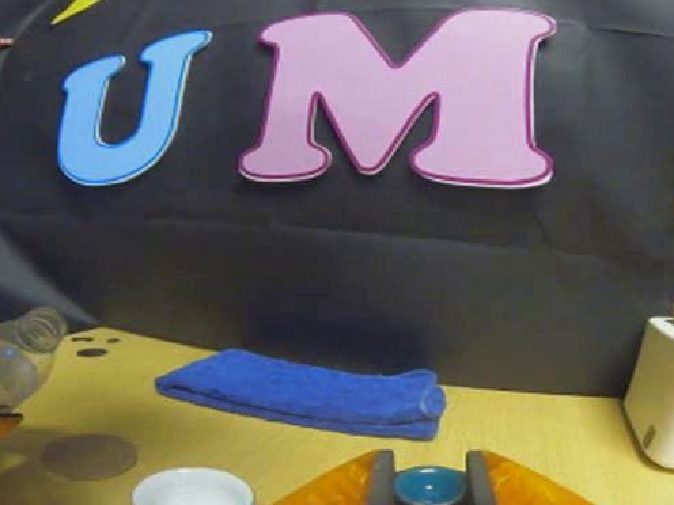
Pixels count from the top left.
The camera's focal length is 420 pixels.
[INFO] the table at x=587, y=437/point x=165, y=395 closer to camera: The table at x=587, y=437.
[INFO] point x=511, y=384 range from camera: 0.479 metres.
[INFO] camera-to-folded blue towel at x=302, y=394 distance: 0.461 metres.
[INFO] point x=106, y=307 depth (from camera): 0.717 metres.
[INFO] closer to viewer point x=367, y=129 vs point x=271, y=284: Point x=367, y=129.
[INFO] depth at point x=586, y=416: 0.384 metres.
